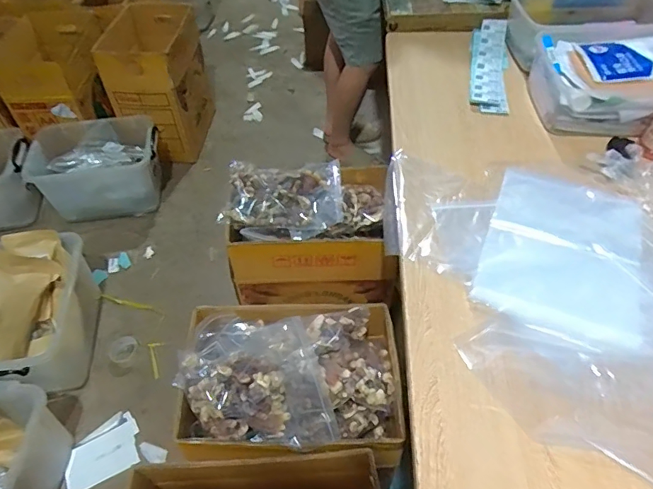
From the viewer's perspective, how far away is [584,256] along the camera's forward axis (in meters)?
0.817

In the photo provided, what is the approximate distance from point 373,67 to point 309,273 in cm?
99.0

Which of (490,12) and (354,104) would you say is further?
(354,104)

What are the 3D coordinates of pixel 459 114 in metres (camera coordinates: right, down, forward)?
(0.312, -0.305, 1.112)

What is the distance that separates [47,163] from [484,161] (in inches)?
67.87

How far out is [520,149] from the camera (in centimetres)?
103.2

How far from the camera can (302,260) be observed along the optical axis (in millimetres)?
1205

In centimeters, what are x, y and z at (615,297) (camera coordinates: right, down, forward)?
(46.1, 8.5, 76.0)

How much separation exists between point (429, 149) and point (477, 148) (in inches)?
4.25

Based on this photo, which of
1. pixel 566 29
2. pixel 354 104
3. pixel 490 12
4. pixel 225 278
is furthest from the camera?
pixel 354 104

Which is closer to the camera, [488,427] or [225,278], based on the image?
[488,427]

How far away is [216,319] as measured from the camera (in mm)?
1034

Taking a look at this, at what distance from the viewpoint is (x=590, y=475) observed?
59.7 centimetres

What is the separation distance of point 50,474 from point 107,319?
536mm

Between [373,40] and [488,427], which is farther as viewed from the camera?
[373,40]

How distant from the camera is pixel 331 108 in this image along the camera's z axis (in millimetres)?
2074

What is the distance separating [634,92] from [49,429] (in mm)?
1577

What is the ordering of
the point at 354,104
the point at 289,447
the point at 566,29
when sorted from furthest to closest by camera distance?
the point at 354,104
the point at 566,29
the point at 289,447

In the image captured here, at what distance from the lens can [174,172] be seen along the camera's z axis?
224.4 cm

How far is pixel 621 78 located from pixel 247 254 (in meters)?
0.929

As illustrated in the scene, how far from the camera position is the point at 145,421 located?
1.475 meters

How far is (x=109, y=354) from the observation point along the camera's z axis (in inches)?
59.59

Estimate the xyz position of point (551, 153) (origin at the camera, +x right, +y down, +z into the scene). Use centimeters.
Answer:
(48.3, -19.5, 102.1)
